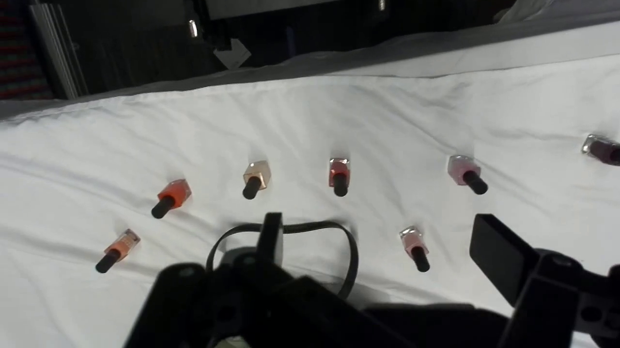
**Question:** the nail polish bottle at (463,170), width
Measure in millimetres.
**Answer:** 36

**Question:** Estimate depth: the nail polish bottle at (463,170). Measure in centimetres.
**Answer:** 46.3

